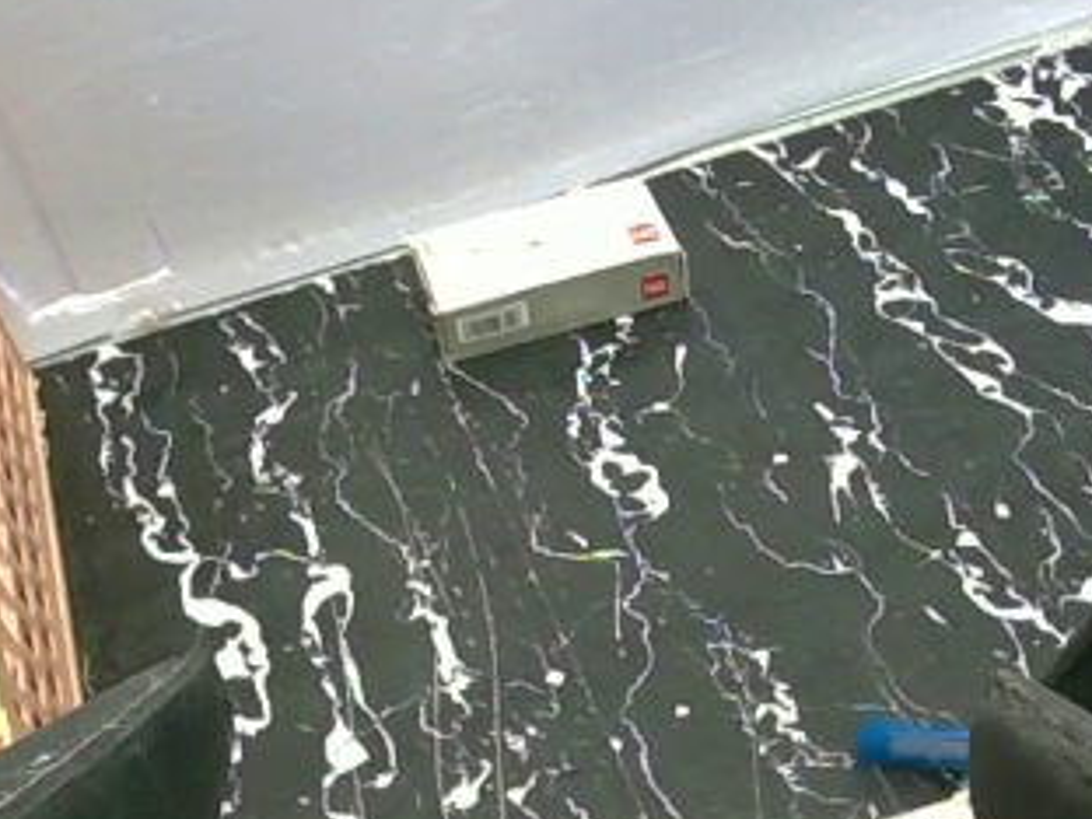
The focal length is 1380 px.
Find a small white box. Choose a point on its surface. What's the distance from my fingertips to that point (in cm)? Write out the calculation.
Where the fingertips would meet: at (590, 691), depth ≈ 14.9 cm
Small white box: at (582, 260), depth ≈ 60.1 cm
Ahead = object depth − fingertip depth = 60.1 − 14.9 = 45.2 cm
Right of the fingertips ≈ -0.9 cm
Down from the fingertips ≈ -13.1 cm
Straight-line distance = √(ahead² + right² + down²) = √(45.2² + (-0.9)² + (-13.1)²) = 47.1 cm
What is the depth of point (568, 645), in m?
0.515
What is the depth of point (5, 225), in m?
0.611
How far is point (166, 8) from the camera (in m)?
0.574
